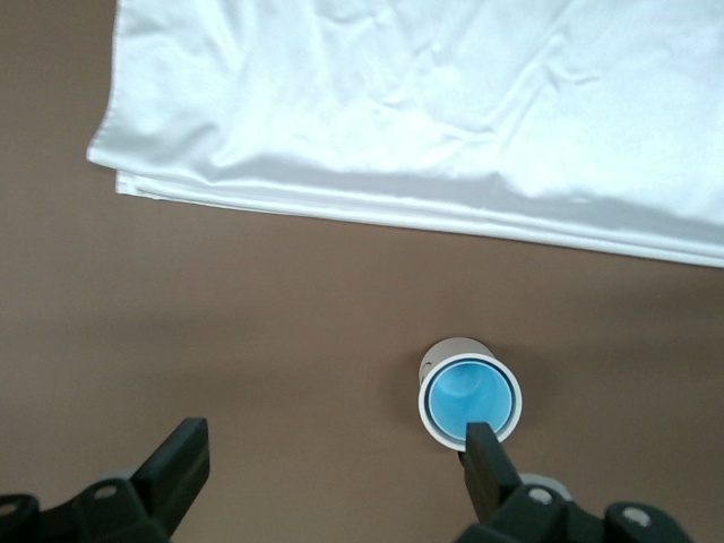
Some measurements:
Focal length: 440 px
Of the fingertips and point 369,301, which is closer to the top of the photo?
Point 369,301.
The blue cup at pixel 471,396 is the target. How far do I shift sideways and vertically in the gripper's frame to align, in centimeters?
Right 12 centimeters / down 9 centimeters.
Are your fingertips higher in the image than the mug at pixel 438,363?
Nope.
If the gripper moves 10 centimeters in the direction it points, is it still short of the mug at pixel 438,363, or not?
Yep.
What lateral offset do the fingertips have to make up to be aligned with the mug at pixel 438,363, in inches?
Right 3 inches.
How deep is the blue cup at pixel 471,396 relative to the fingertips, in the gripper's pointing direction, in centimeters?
29 centimeters.
